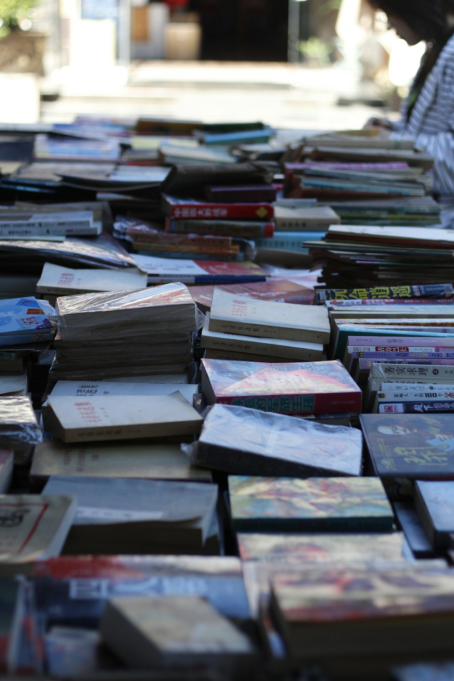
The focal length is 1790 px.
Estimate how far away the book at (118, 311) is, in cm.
261.3
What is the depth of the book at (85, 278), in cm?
286.0
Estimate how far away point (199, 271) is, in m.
2.999
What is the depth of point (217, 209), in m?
3.139
